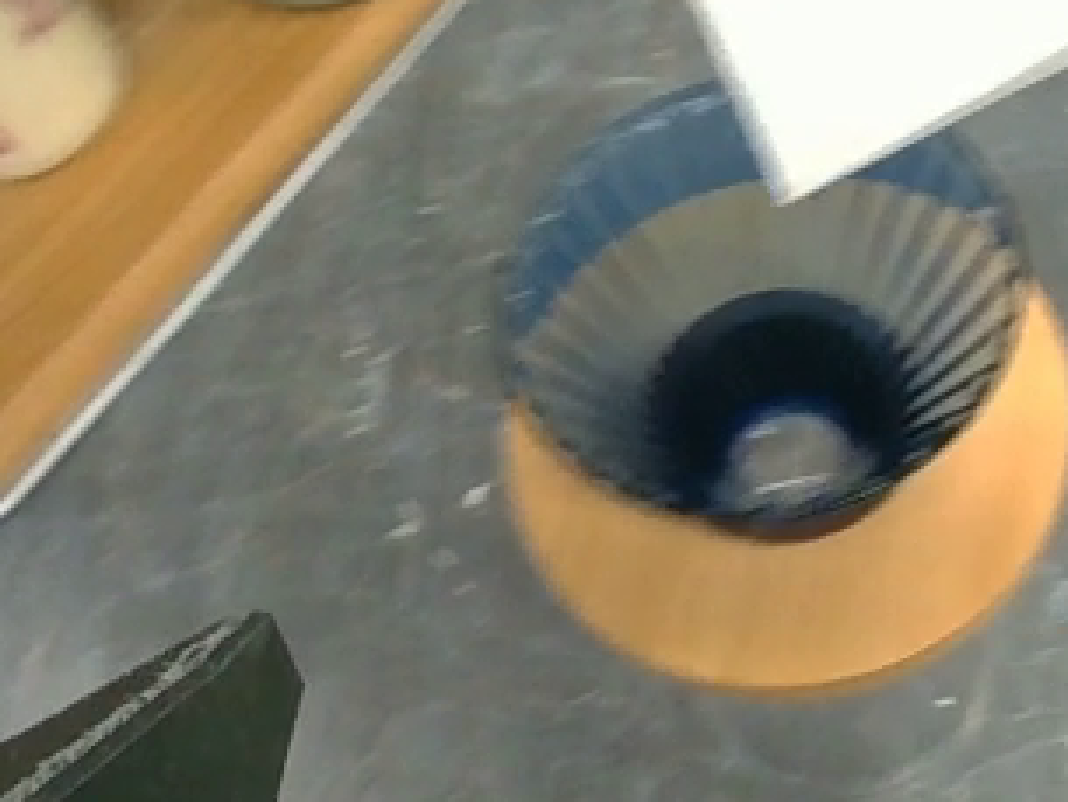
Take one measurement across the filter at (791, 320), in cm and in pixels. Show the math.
Actual span ≈ 10.0 cm
Edges: (512, 259), (1004, 368)
Span in pixels = √((1004 - 512)² + (368 - 259)²) = 504 px
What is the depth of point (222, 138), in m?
0.556
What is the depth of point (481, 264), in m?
0.529
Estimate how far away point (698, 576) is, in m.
0.307
